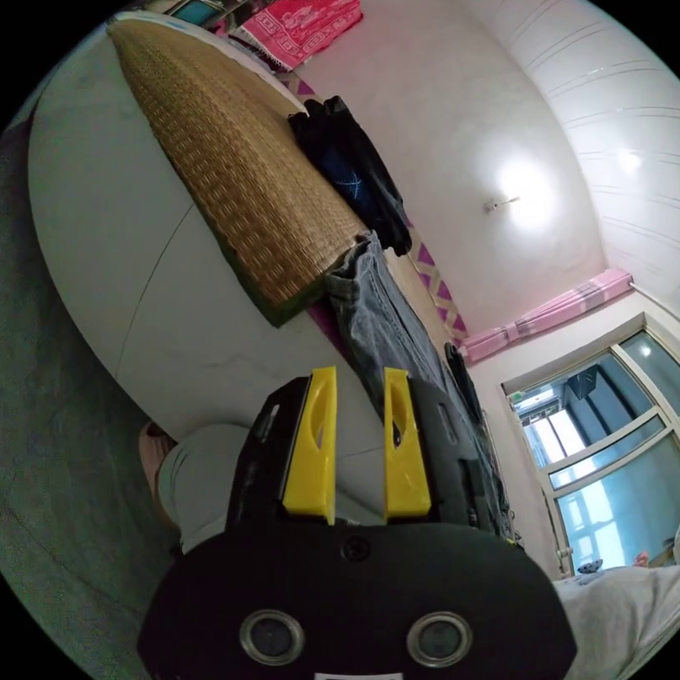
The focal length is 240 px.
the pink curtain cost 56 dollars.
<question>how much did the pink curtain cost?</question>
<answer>it cost 56 dollars.</answer>
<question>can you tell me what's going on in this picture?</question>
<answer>it's a fisheye view of a room from a gripper with yellow fingers, showing some clothes and a woven mat on a pale surface, with a lit lamp and a window nearby.</answer>
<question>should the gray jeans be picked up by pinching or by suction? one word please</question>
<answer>pinching</answer>
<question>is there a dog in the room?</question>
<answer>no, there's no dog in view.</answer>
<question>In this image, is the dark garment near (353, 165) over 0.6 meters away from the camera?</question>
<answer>No.</answer>
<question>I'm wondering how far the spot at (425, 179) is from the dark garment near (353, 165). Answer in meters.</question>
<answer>1.7</answer>
